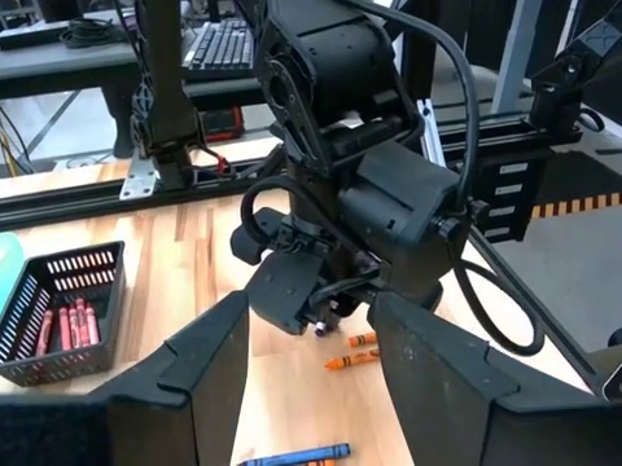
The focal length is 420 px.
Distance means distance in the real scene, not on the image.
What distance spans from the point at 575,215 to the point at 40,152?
320.8cm

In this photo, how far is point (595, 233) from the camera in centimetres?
191.0

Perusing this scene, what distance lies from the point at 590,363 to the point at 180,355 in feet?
1.36

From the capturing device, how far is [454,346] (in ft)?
0.25

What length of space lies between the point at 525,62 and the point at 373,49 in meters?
2.41

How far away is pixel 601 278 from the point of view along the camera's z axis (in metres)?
1.69

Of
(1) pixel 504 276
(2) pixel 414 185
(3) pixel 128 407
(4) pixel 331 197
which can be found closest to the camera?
(3) pixel 128 407

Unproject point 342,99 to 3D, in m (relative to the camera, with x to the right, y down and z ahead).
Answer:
(0.017, -0.077, 0.243)

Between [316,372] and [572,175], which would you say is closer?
[316,372]

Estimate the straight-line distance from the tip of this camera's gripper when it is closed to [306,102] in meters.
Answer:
0.16

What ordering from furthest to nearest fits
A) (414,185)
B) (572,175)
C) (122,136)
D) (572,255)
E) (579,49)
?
(122,136) → (572,175) → (572,255) → (579,49) → (414,185)

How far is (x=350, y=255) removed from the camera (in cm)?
31.4

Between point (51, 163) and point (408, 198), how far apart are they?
3.00m

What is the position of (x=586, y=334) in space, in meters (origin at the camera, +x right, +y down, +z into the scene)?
(0.925, 0.344, 1.485)

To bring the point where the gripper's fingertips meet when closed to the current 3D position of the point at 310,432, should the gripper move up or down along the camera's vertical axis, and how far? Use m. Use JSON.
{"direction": "down", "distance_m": 0.142}

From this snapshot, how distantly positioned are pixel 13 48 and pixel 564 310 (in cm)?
185.3

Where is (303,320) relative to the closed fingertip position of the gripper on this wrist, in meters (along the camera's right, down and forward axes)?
(-0.007, 0.043, 0.192)

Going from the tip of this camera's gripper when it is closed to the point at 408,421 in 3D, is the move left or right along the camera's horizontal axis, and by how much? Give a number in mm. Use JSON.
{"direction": "right", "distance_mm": 19}

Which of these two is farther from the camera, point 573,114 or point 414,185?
point 573,114

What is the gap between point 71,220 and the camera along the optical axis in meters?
0.59

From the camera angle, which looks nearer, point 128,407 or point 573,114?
point 128,407

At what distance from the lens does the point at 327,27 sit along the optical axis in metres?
0.24

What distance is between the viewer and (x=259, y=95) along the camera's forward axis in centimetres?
87.2

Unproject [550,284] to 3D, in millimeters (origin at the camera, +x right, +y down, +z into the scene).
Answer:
(911, 197, 1679)

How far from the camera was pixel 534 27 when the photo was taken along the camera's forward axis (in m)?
2.15

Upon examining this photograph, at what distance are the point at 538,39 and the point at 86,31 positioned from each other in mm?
2343

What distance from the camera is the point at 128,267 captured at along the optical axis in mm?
508
